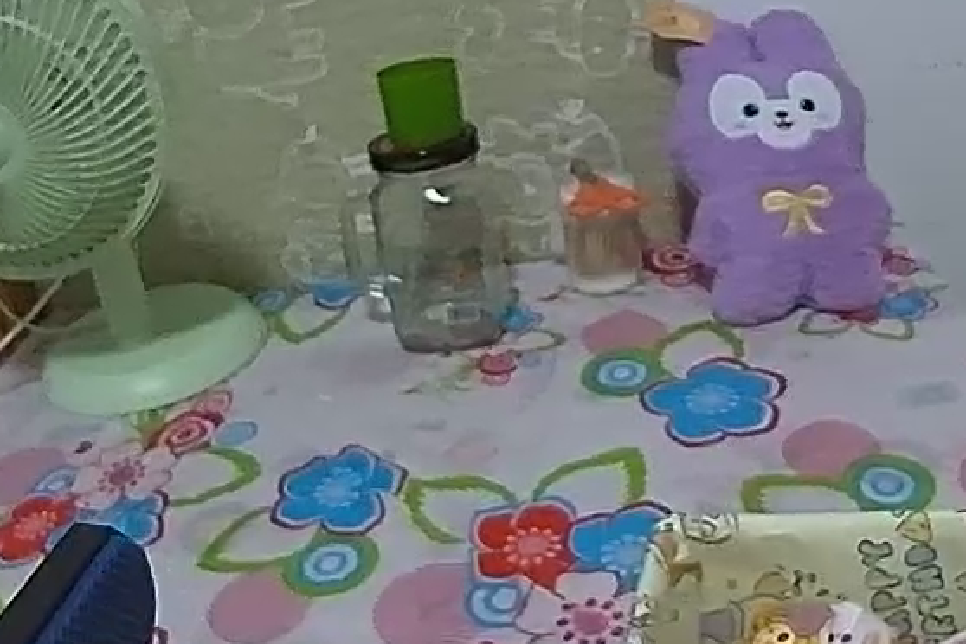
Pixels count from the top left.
The width across the purple plush bunny works out to twelve centimetres.
The purple plush bunny seen at (766, 132) lies at a distance from the green desk fan seen at (6, 108) of about forty-seven centimetres.
